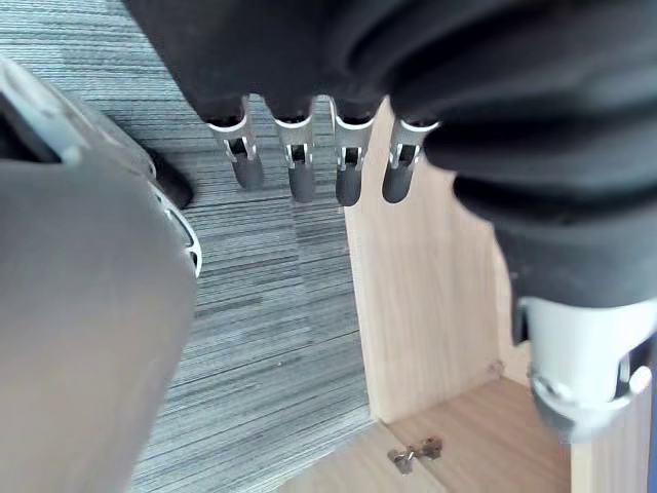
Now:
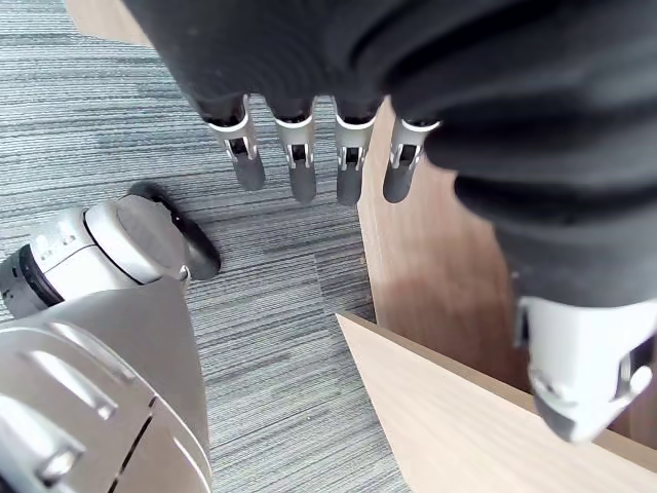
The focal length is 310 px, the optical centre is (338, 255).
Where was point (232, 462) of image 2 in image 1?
[198, 401]
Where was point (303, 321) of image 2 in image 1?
[276, 267]
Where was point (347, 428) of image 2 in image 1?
[318, 377]
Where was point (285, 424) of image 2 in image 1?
[255, 368]
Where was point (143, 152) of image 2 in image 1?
[109, 72]
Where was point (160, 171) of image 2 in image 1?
[127, 93]
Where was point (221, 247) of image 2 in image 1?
[191, 180]
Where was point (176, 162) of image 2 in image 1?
[144, 86]
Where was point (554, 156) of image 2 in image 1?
on the gripper
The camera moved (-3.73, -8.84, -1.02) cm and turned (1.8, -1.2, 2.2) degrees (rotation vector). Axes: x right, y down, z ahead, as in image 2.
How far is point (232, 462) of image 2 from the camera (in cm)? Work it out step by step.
In image 1: (198, 401)
Lens distortion: small
With the camera's turn undone = (198, 401) rotated by (-1.8, 1.2, -2.2) degrees = (210, 417)
Disparity in y = 417 - 462 = -45 px
Pixels from centre = 417 - 255 = 162 px
Depth = (focal length * move down - pixels from centre * move ahead) / disparity = (310 * (-8.84) - 162 * (-1.02)) / (-45) = (-2740.4 - (-165.24)) / (-45) = -2575.16 / (-45) = 57.2 cm
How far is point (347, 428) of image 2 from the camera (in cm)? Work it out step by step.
In image 1: (318, 377)
Lens distortion: small
With the camera's turn undone = (318, 377) rotated by (-1.8, 1.2, -2.2) degrees = (329, 389)
Disparity in y = 389 - 428 = -39 px
Pixels from centre = 389 - 255 = 134 px
Depth = (focal length * move down - pixels from centre * move ahead) / disparity = (310 * (-8.84) - 134 * (-1.02)) / (-39) = (-2740.4 - (-136.68)) / (-39) = -2603.72 / (-39) = 66.8 cm
